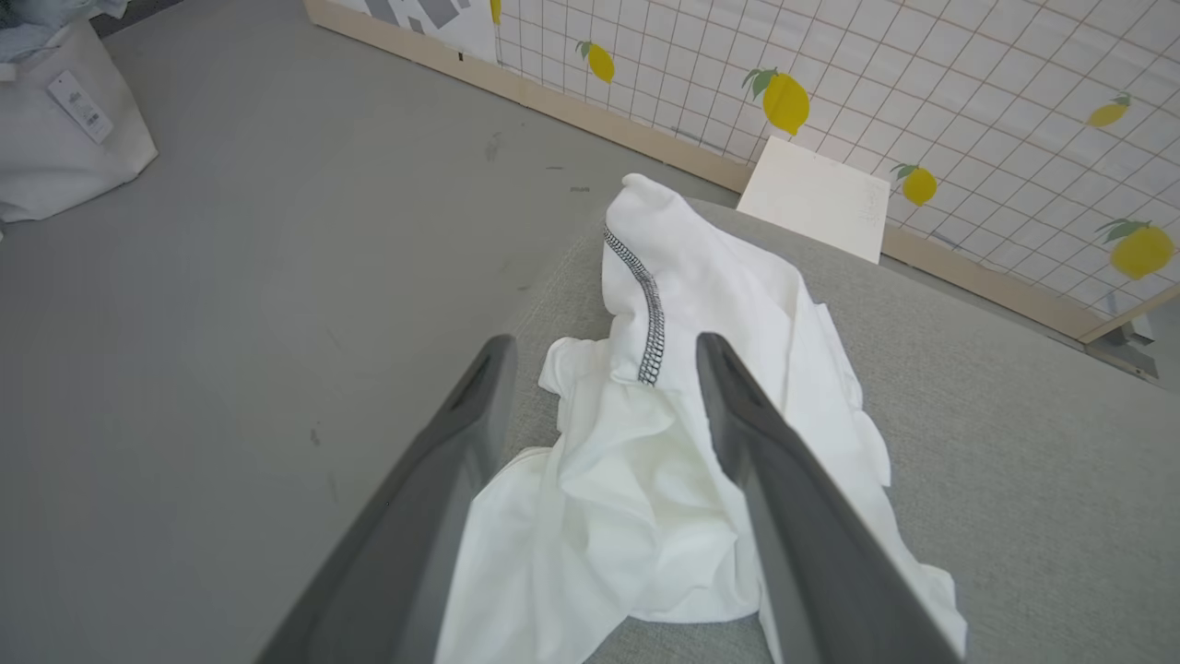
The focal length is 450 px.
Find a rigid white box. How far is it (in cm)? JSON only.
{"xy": [816, 199], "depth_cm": 70.1}
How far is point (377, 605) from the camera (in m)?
0.054
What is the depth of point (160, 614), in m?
0.482
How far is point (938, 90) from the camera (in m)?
0.615
